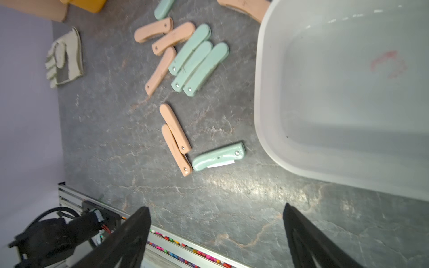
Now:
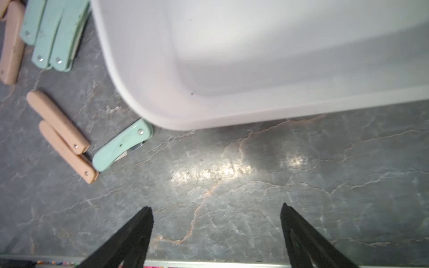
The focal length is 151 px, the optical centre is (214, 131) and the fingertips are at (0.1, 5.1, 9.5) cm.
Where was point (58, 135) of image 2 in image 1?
[173, 137]
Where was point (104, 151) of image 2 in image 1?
[204, 158]
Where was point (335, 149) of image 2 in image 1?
[421, 221]
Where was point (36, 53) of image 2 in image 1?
[175, 81]
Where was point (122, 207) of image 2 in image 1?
[201, 201]
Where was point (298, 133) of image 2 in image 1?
[382, 196]
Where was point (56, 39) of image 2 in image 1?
[192, 76]
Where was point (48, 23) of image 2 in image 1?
[190, 65]
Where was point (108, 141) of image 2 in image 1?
[207, 151]
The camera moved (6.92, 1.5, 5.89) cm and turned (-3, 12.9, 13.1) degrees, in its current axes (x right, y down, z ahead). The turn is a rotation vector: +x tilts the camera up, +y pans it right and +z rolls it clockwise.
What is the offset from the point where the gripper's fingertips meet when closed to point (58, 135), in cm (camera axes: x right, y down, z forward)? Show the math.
In image 1: (173, 137)
Lens distortion: small
With the camera's turn undone = (173, 137) rotated by (3, -12.9, -13.1) degrees = (136, 143)
Shift in x = 136 - 58 = 78 px
Pixels from centre = 136 - 214 = -78 px
Depth = (focal length * move right - pixels from centre * move ahead) / shift = (151 * 6.92 - (-78) * 5.89) / 78 = (1044.92 - (-459.42)) / 78 = 1504.34 / 78 = 19.3 cm
Right of the camera = (x - centre x) * depth / focal length = (58 - 214) * 19.3 / 151 = -19.9 cm
Down from the camera = (y - centre y) * depth / focal length = (135 - 131) * 19.3 / 151 = 0.5 cm
From the fingertips = (right, down, depth) - fingertips = (-19.9, 0.5, 19.3) - (0.1, 5.1, 9.5) = (-20.0, -4.6, 9.8) cm
If I closed now, would that point be between the fingertips? no
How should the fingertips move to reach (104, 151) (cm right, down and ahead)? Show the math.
In image 1: (204, 158)
Lens distortion: small
With the camera's turn undone = (204, 158) rotated by (3, -12.9, -13.1) degrees = (175, 156)
Shift in x = 175 - 104 = 71 px
Pixels from centre = 175 - 214 = -39 px
Depth = (focal length * move right - pixels from centre * move ahead) / shift = (151 * 6.92 - (-39) * 5.89) / 71 = (1044.92 - (-229.71)) / 71 = 1274.63 / 71 = 18.0 cm
Right of the camera ≈ -13.2 cm
Down from the camera ≈ 2.2 cm
From the fingertips = (right, down, depth) - fingertips = (-13.2, 2.2, 18.0) - (0.1, 5.1, 9.5) = (-13.3, -2.9, 8.5) cm
If I closed now, would that point be between the fingertips? no
